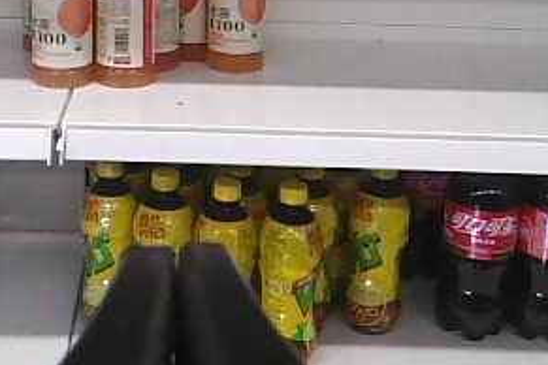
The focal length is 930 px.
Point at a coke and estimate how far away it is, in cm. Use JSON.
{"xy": [479, 241], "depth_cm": 102.4}
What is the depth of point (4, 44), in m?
1.108
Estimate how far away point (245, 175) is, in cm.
98.3
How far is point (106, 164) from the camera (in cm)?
100.8
